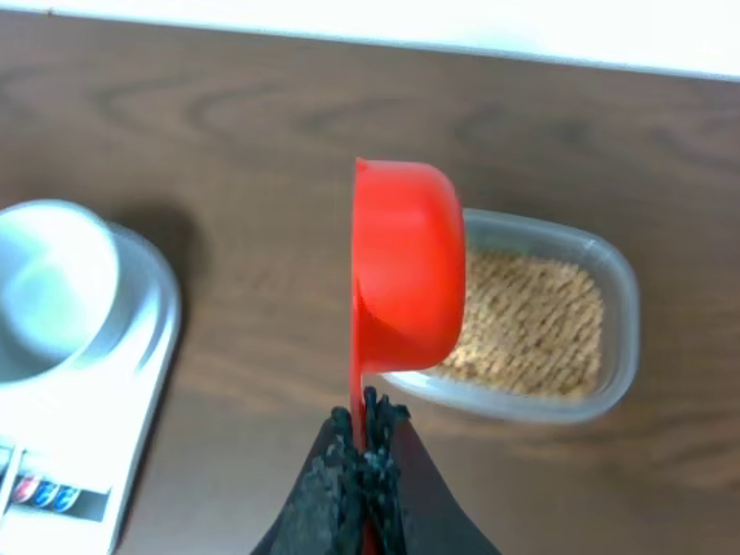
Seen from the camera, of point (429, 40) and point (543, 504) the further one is point (429, 40).
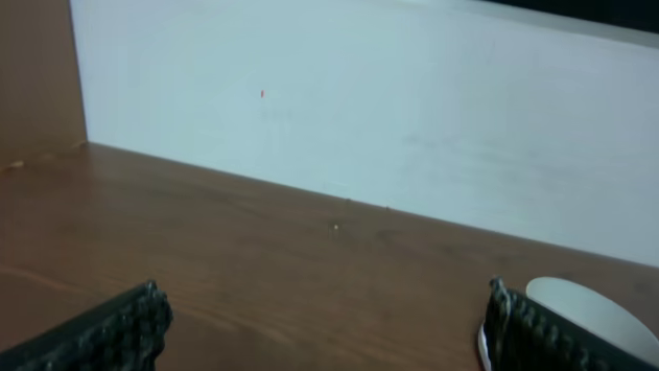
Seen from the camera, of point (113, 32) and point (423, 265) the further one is point (113, 32).
